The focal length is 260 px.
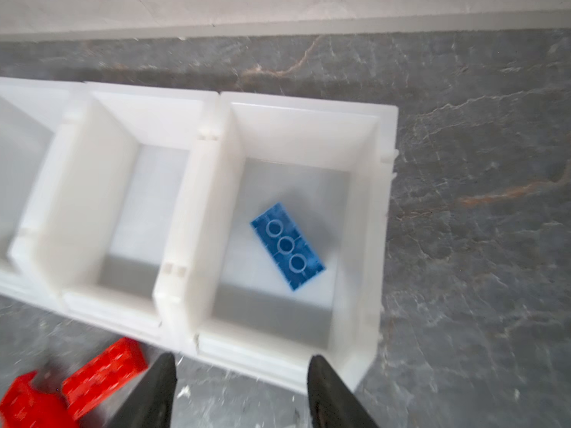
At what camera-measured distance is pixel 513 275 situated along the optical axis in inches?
9.00

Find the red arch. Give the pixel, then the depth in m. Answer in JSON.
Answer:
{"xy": [35, 410], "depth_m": 0.182}

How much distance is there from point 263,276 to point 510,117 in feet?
0.828

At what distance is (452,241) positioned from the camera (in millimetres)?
235

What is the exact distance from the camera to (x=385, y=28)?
1.004 ft

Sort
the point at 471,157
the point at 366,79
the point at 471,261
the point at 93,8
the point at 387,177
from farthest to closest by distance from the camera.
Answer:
1. the point at 93,8
2. the point at 366,79
3. the point at 471,157
4. the point at 471,261
5. the point at 387,177

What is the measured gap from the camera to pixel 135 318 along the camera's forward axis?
17.7 cm

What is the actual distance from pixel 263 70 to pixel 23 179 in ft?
0.935

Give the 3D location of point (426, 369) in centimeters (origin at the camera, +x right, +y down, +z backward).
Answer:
(10.3, 11.0, -21.1)

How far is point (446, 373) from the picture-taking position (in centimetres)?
21.0

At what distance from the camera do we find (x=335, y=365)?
172 millimetres

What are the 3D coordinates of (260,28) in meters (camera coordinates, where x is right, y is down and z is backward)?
(-0.033, -0.211, -0.315)

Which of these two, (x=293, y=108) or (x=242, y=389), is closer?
(x=293, y=108)

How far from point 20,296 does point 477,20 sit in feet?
1.669

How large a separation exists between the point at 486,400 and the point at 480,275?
0.082 m

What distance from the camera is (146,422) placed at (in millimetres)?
55

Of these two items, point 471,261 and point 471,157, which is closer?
point 471,261

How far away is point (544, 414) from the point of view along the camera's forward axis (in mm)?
205
